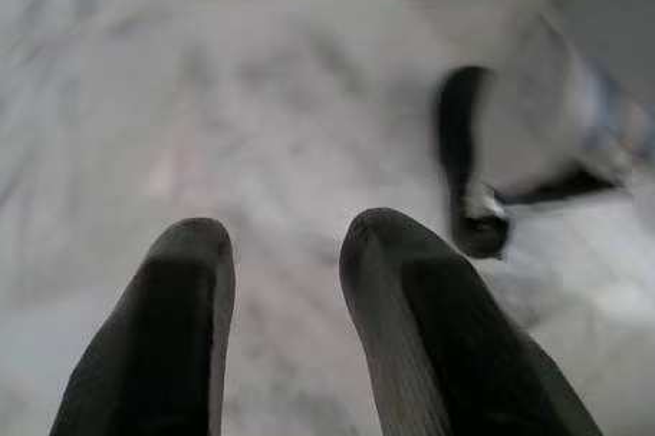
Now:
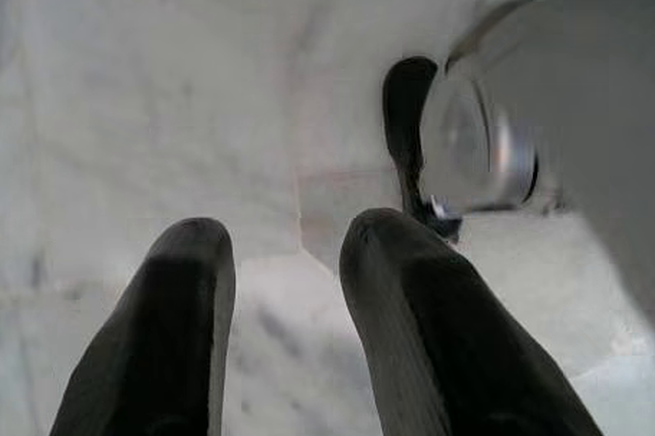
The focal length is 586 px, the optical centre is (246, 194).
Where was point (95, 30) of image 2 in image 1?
out of view
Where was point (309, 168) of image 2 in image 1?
out of view
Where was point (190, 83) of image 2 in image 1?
out of view
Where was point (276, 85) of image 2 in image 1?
out of view
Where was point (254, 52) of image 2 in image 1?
out of view
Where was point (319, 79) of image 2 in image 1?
out of view
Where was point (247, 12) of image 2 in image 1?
out of view
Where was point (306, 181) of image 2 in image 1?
out of view
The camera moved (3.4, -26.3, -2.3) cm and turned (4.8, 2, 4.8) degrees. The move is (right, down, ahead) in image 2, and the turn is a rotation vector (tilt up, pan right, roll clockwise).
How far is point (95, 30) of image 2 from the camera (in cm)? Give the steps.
In image 1: out of view, so can't triangulate
Depth: about 70.7 cm
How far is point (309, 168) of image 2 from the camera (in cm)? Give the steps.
In image 1: out of view, so can't triangulate
Depth: about 67.2 cm
